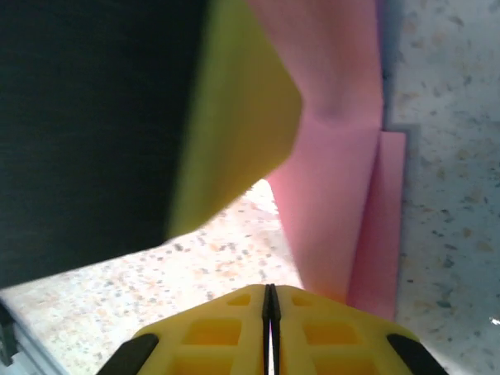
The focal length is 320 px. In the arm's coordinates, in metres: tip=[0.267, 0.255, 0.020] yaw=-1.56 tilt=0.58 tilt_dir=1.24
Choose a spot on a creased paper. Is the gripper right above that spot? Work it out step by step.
Creased paper: at (339, 185)
Spot straight below the gripper: (294, 275)
Error right in the image ≈ 0.013 m
Error up in the image ≈ 0.032 m
Image right, in the arm's axes = (cos(yaw), sin(yaw)) = (cos(-1.56), sin(-1.56)) = (0.011, -1.000)
Image up, in the arm's axes = (-sin(yaw), cos(yaw)) = (1.000, 0.011)
Move = error right · image right + error up · image up = 0.013 · (0.011, -1.000) + 0.032 · (1.000, 0.011) = (0.032, -0.013) m
New position = tip + move = (0.267, 0.255) + (0.032, -0.013) = (0.299, 0.242) m
Distance to move = √(0.032² + (-0.013)²) = 0.035 m
Lined up (within 0.02 m)? 0.035 ≥ 0.02, so no
